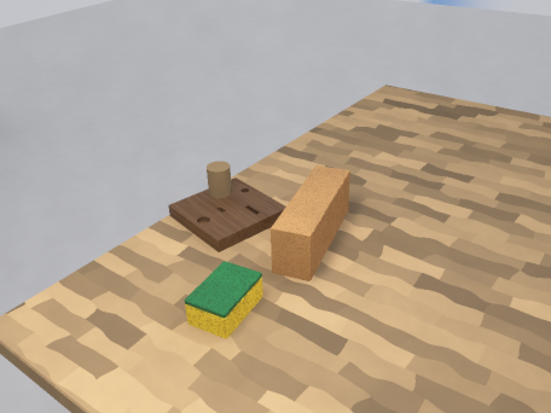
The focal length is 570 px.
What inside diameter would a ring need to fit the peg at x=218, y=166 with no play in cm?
3.8 cm
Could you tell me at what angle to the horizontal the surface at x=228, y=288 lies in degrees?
0 deg
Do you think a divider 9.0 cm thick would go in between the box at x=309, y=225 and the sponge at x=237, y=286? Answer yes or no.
no
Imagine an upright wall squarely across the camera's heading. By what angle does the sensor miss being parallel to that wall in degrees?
31 deg
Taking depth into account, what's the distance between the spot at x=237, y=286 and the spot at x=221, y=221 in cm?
18.3 cm
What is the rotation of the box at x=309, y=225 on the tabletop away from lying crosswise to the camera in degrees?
69 deg
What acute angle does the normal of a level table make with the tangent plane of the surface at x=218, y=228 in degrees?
90 deg
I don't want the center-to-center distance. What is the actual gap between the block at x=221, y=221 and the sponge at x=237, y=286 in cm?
7.6 cm
